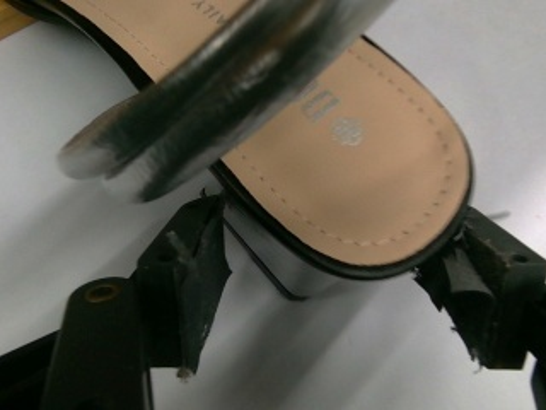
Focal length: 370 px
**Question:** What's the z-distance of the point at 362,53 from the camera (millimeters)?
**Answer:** 89 millimeters

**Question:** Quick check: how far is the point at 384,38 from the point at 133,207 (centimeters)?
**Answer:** 12.4 centimeters

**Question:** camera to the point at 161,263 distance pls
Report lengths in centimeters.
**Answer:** 6.9 centimeters

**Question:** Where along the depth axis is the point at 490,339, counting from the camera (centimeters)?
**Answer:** 6.9 centimeters

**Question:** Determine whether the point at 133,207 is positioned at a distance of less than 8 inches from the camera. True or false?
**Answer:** true

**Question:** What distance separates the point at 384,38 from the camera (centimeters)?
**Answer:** 15.7 centimeters

